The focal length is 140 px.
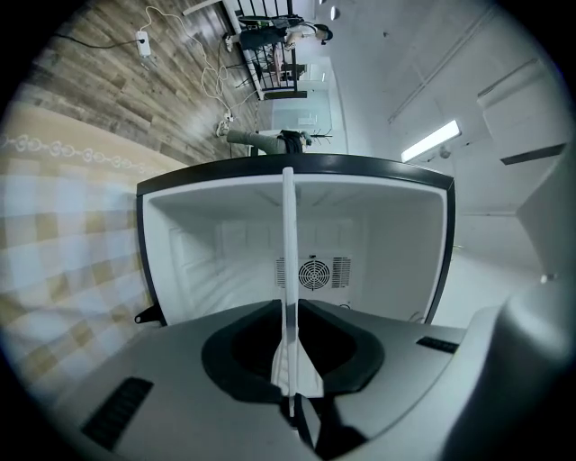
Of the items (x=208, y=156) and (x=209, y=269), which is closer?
(x=209, y=269)

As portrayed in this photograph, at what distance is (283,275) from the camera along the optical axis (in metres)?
0.330

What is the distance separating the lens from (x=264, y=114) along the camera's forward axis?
2.749 metres

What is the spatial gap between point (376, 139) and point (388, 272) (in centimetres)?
364.4

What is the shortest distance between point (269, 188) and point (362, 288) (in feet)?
1.159

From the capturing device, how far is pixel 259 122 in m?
2.725

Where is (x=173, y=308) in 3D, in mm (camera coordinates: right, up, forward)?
(-185, -122, 160)

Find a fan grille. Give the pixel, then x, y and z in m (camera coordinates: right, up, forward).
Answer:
[314, 273], at (0.064, -0.110, 0.345)

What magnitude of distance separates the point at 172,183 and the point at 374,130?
12.797 ft

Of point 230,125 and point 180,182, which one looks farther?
point 230,125

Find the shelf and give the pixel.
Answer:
(290, 271)

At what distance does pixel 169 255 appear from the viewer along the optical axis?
0.582 feet

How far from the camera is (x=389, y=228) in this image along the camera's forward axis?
0.719 feet

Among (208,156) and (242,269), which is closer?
(242,269)

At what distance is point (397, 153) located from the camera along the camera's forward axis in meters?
2.296

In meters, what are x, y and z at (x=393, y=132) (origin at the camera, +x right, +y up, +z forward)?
(2.398, 2.285, 2.282)

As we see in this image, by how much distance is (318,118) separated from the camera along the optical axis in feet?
8.593

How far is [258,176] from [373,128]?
3.854 m

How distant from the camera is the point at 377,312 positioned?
0.235 m
